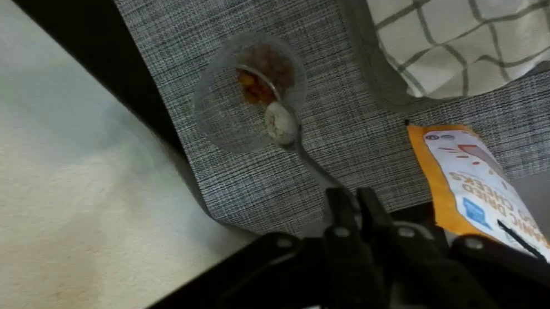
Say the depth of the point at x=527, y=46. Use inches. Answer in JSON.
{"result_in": 11.0}

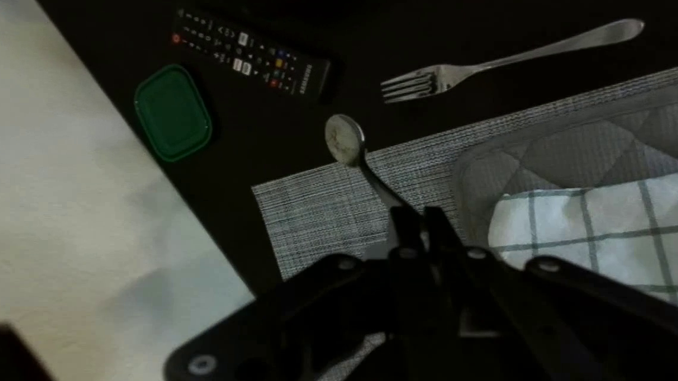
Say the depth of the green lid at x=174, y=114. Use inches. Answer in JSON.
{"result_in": 18.6}

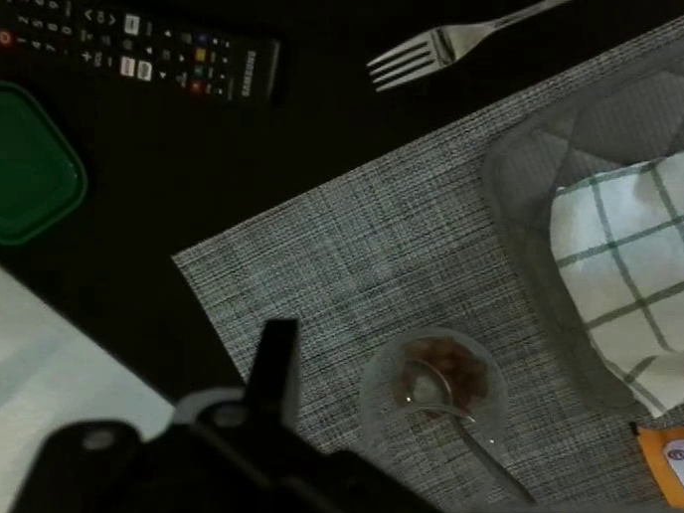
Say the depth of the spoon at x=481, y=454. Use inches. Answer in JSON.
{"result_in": 19.8}

